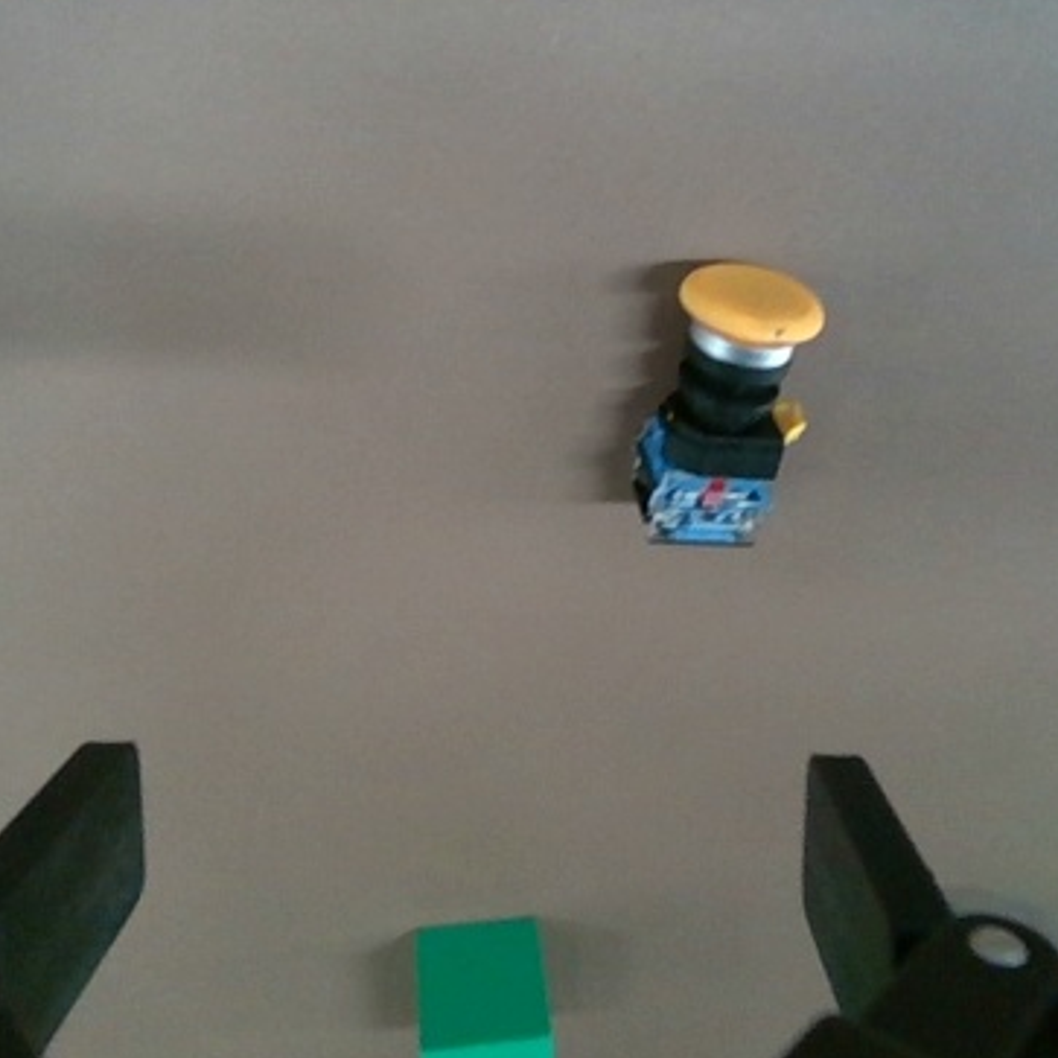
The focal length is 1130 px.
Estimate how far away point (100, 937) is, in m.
0.138
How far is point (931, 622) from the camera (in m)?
0.393
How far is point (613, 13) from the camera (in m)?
0.279
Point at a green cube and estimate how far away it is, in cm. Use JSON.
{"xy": [482, 972], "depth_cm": 42.5}
